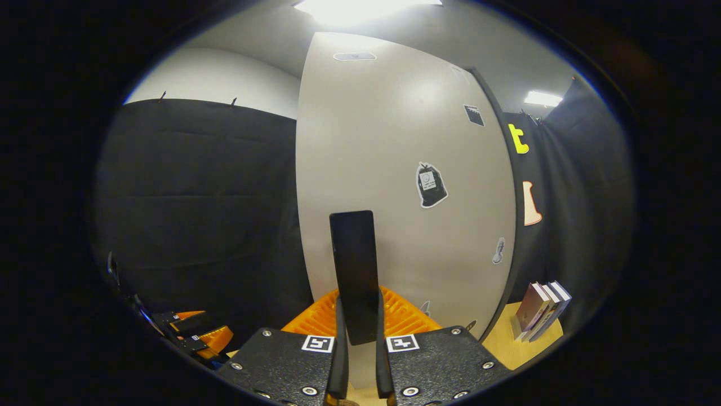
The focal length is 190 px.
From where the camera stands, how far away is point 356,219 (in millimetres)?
135

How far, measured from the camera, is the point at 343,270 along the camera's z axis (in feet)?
0.439
